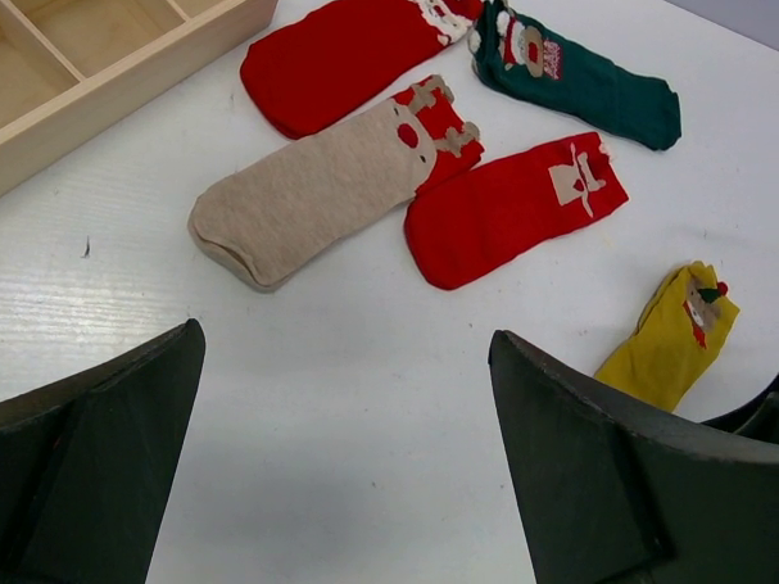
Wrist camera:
1. Scanning upward from the bottom edge of the image, which of the beige sock located at (270, 217) or the dark green sock located at (538, 67) do you hit last? Return JSON.
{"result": "the dark green sock"}
2. If a tool sweeps the dark green sock located at (538, 67) leftward in the camera image, does the dark green sock located at (538, 67) get closer to the beige sock located at (270, 217)? Return JSON.
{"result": "yes"}
3. Of the two ends of the x-interval covering the dark green sock located at (538, 67) and the beige sock located at (270, 217), which, right or left, is set by the beige sock located at (270, 217)? Return JSON.
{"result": "left"}
